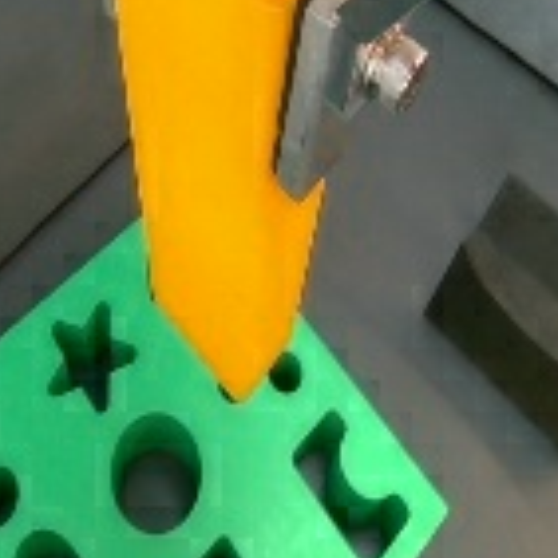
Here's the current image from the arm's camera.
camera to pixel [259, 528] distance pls 354 millimeters
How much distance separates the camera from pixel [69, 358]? 399 millimeters
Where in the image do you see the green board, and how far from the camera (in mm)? [160, 496], 396 millimeters
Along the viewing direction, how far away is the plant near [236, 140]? I can't answer that: there isn't a plant in the photo.
